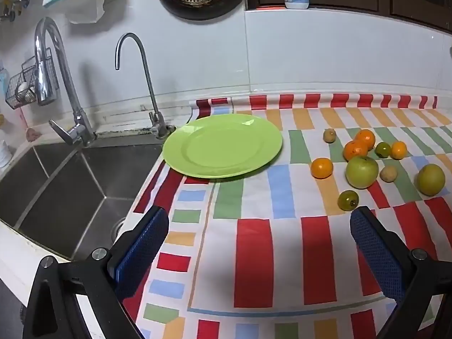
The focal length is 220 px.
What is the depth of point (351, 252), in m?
0.216
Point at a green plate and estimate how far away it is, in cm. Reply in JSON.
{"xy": [229, 144], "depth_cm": 41.1}
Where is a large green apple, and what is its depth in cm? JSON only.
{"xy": [362, 170], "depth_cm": 28.1}
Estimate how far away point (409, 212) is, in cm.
24.7
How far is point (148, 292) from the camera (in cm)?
17.9
